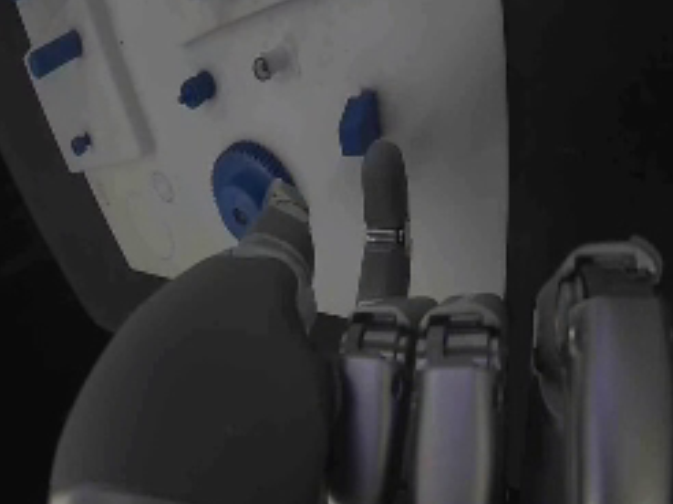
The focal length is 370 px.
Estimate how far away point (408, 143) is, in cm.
16.4
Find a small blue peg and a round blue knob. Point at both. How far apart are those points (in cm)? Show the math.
Small blue peg: pixel (357, 113), depth ≈ 14.9 cm
Round blue knob: pixel (244, 184), depth ≈ 20.5 cm
Difference in the image plane ≈ 5.9 cm
Depth difference = 20.5 - 14.9 = 5.6 cm
Total distance = √(difference in the image plane² + depth difference²) = √(5.9² + 5.6²) = 8.1 cm
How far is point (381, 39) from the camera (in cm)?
14.4
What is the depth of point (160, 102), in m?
0.231
